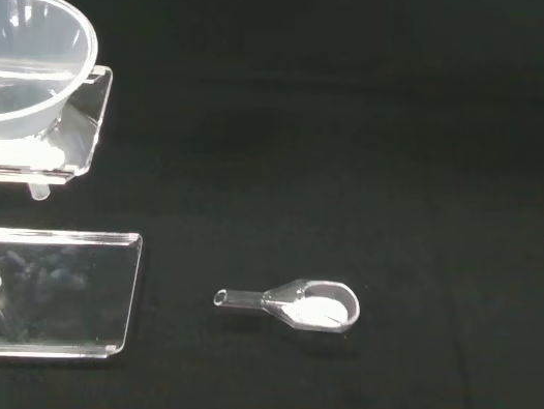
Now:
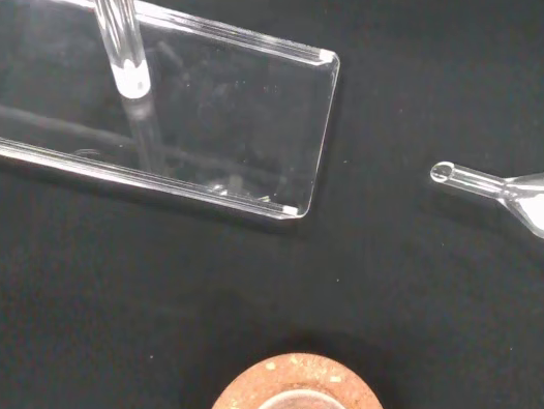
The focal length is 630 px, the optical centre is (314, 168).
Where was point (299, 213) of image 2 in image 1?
[117, 348]
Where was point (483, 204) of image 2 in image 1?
[256, 314]
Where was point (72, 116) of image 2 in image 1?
out of view
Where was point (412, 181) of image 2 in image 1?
[204, 309]
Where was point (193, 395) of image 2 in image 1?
out of view
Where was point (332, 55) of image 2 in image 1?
[137, 235]
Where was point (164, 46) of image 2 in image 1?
[12, 253]
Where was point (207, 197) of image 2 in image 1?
[46, 353]
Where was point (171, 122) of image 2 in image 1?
[17, 305]
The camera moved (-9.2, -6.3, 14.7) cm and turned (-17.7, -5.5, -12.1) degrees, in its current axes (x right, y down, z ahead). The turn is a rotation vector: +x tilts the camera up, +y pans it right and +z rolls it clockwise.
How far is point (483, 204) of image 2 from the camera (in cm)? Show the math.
Match in image 1: (256, 314)
Lens distortion: small
Corrected for the turn = (256, 314) rotated by (17.7, 5.5, 12.1) degrees = (309, 109)
Disparity in x = 309 - 483 = -174 px
Pixels from centre = 309 - 314 = -5 px
Depth = (focal length * move right - pixels from centre * move ahead) / disparity = (630 * (-9.2) - (-5) * 14.7) / (-174) = (-5796 - (-73.5)) / (-174) = -5722.5 / (-174) = 32.9 cm
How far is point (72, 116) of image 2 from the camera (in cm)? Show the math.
Match in image 1: out of view, so can't triangulate
Estimated depth ~ 31.2 cm
